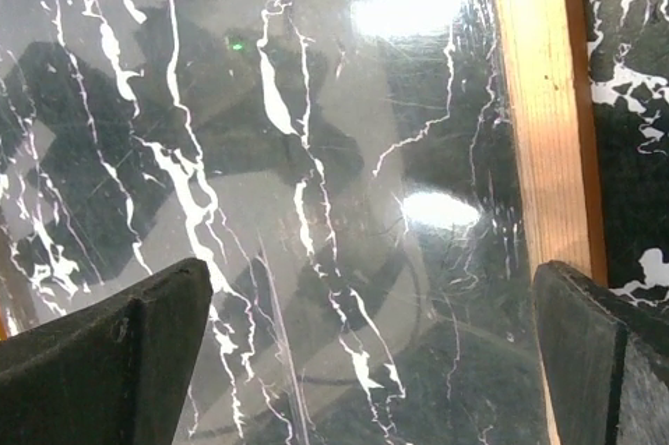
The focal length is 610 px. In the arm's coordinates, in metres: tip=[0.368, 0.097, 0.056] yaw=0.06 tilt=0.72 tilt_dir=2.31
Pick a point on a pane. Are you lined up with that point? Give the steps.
Pane: at (194, 34)
Spot straight below the gripper: (438, 218)
Error right in the picture ≈ -0.089 m
Error up in the picture ≈ 0.052 m
Picture right, in the arm's axes = (cos(yaw), sin(yaw)) = (cos(0.06), sin(0.06)) = (0.998, 0.060)
Picture up, in the arm's axes = (-sin(yaw), cos(yaw)) = (-0.060, 0.998)
Move = error right × picture right + error up × picture up = -0.089 × (0.998, 0.060) + 0.052 × (-0.060, 0.998) = (-0.092, 0.047) m
Goal = tip + move = (0.368, 0.097) + (-0.092, 0.047) = (0.276, 0.144) m
Distance to move = √((-0.092)² + 0.047²) = 0.103 m
Lined up (within 0.02 m)? 0.103 ≥ 0.02, so no
